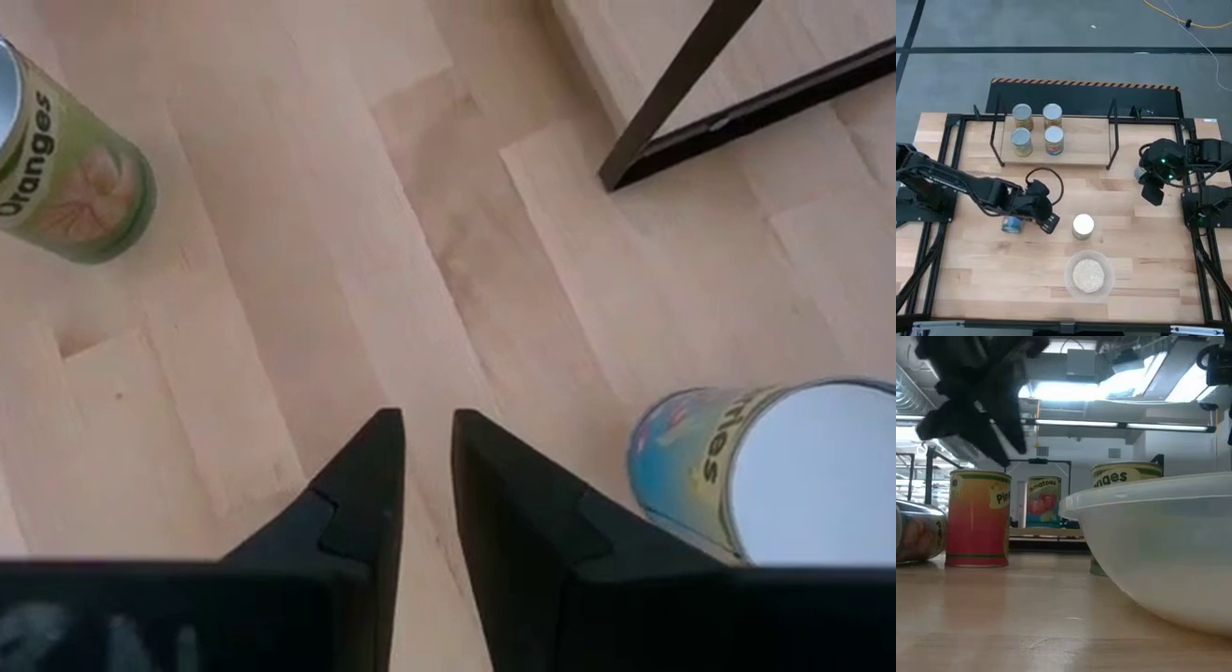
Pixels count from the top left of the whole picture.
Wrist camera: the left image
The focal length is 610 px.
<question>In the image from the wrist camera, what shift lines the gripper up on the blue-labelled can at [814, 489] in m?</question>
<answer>0.108 m right and 0.040 m down</answer>
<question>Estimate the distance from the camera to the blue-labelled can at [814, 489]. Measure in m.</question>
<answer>about 0.162 m</answer>
